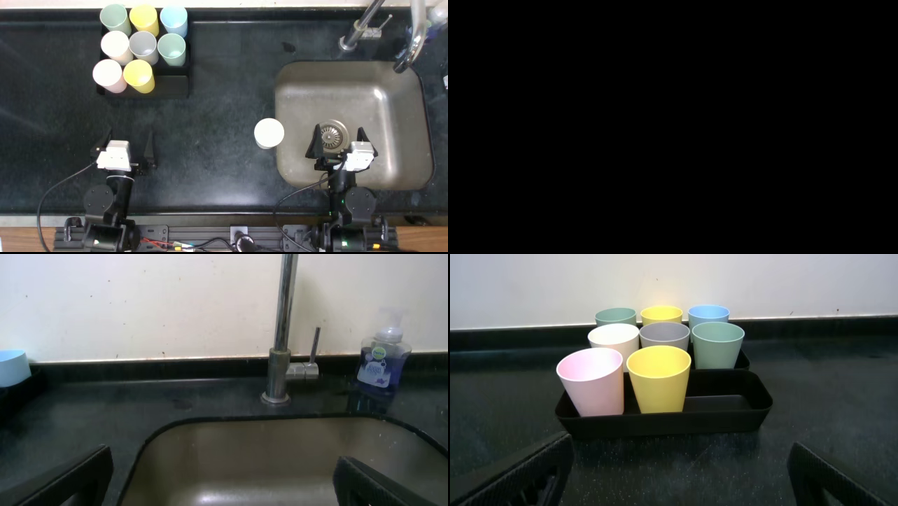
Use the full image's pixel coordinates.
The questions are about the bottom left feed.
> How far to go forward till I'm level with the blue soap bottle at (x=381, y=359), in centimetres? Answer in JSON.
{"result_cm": 31.3}
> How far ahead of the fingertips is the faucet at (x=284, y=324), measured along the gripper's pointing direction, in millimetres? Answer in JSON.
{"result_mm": 291}
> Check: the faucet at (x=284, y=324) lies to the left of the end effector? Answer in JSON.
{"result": false}
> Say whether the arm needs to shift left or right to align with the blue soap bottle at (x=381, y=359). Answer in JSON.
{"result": "right"}
